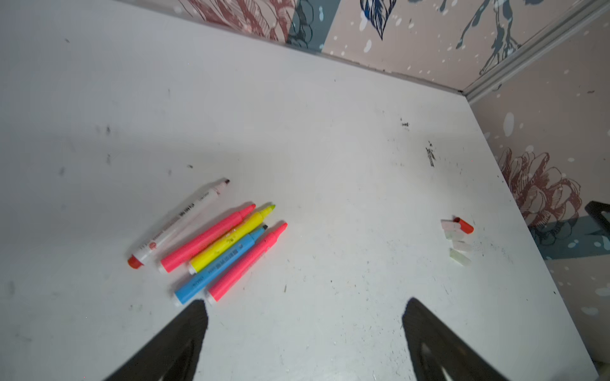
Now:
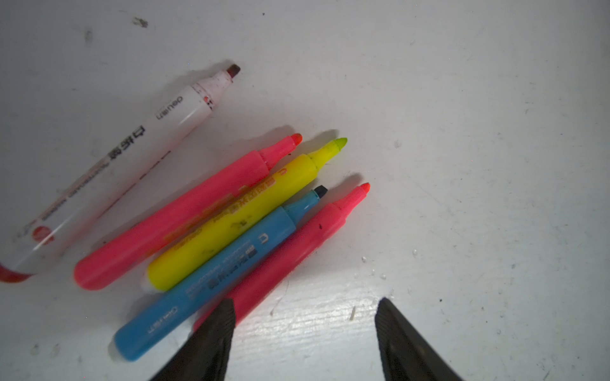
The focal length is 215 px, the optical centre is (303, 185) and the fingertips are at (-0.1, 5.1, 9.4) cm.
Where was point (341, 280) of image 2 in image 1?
[278, 270]
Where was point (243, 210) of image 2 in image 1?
[232, 235]
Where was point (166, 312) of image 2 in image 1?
[198, 280]
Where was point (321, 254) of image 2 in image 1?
[267, 257]
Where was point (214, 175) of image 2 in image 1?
[219, 222]
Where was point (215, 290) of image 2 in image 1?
[220, 269]
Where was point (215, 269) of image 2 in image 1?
[220, 260]
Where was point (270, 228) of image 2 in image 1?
[243, 242]
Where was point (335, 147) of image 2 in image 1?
[270, 208]
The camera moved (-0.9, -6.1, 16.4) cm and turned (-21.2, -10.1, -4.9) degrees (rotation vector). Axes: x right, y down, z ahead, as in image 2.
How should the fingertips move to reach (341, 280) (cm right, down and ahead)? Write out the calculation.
Match in image 1: (278, 270)
Lens distortion: small
With the camera's turn undone = (278, 270) rotated by (21.2, 10.1, 4.9) degrees = (313, 185)
Disparity in y = 185 - 280 = -95 px
Pixels from centre = 185 - 185 = 0 px
Depth = (focal length * move down - pixels from centre * move ahead) / disparity = (215 * (-6.1) - 0 * 16.4) / (-95) = (-1311.5 - 0) / (-95) = -1311.5 / (-95) = 13.8 cm
Right of the camera ~ 2.4 cm
Down from the camera ~ 5.7 cm
Offset = (right, down, depth) - fingertips = (2.4, 5.7, 13.8) - (-0.1, 5.1, 9.4) = (2.5, 0.6, 4.4) cm
Between the fingers? no
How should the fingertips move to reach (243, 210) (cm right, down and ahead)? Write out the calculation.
Match in image 1: (232, 235)
Lens distortion: small, but non-square pixels can throw off triangulation
Depth by eye ~ 10.7 cm
Right of the camera = (x - centre x) * depth / focal length = (243 - 303) * 10.7 / 215 = -3.0 cm
Down from the camera = (y - centre y) * depth / focal length = (210 - 185) * 10.7 / 215 = 1.2 cm
Offset = (right, down, depth) - fingertips = (-3.0, 1.2, 10.7) - (-0.1, 5.1, 9.4) = (-2.9, -3.9, 1.3) cm
Between the fingers? no
